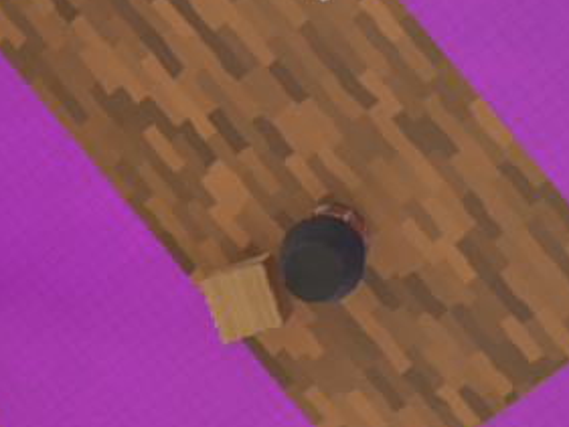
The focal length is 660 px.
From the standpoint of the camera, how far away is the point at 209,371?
50.2cm

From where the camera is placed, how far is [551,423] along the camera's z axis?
46.6 cm

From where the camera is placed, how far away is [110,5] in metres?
0.488

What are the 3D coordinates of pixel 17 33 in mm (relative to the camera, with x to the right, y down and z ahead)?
(-198, -133, 501)

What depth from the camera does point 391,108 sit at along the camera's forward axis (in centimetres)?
46.3

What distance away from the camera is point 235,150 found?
48.3 cm

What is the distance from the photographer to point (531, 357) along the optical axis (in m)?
0.463

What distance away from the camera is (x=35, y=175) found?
0.509 metres

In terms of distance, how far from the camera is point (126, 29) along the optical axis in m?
0.488
